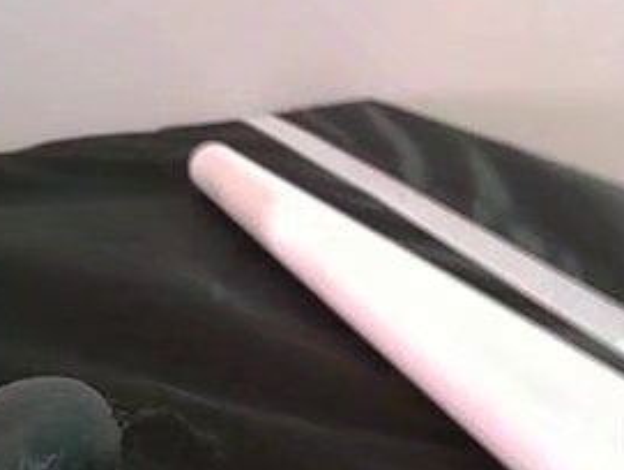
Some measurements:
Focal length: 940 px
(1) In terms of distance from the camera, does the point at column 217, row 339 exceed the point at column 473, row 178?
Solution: no
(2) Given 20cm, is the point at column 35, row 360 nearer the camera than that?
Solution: no
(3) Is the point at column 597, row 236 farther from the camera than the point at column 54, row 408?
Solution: yes
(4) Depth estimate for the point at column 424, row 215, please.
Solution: 44.8cm
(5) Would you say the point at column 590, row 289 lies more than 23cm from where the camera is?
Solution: yes
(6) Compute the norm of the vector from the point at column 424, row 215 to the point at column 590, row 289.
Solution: 9.4cm
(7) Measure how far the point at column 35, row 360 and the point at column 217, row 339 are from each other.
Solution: 6.4cm
